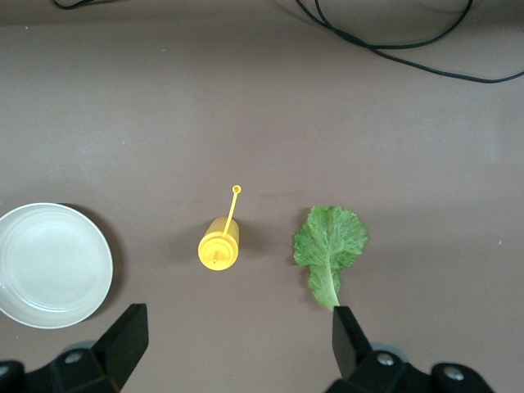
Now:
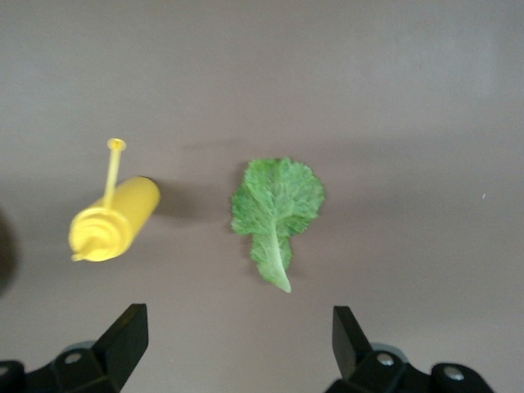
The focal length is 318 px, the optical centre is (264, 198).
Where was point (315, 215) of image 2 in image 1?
[360, 252]
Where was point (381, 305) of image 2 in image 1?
[417, 336]
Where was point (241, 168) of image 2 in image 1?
[303, 212]
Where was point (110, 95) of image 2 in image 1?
[211, 156]
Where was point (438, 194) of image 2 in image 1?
[460, 239]
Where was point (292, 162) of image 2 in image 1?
[343, 209]
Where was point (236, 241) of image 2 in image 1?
[295, 272]
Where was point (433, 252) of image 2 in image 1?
[460, 290]
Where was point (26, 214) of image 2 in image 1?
[138, 242]
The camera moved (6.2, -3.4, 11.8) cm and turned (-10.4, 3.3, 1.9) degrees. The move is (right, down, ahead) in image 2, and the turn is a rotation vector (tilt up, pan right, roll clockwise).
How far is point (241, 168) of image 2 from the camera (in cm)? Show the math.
Match in image 1: (303, 212)
Lens distortion: small
With the camera's turn undone = (303, 212) rotated by (10.4, -3.3, -1.9) degrees = (284, 153)
Parallax in x = 284 - 241 = 43 px
Pixels from centre = 284 - 264 = 20 px
Depth = (focal length · move right - pixels from centre · move ahead) / parallax = (318 · 6.2 - 20 · 11.8) / 43 = (1971.6 - 236) / 43 = 1735.6 / 43 = 40.4 cm
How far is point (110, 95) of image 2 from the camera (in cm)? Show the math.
Match in image 1: (211, 156)
Lens distortion: small
With the camera's turn undone = (211, 156) rotated by (10.4, -3.3, -1.9) degrees = (187, 96)
Parallax in x = 187 - 110 = 77 px
Pixels from centre = 187 - 264 = -77 px
Depth = (focal length · move right - pixels from centre · move ahead) / parallax = (318 · 6.2 - (-77) · 11.8) / 77 = (1971.6 - (-908.6)) / 77 = 2880.2 / 77 = 37.4 cm
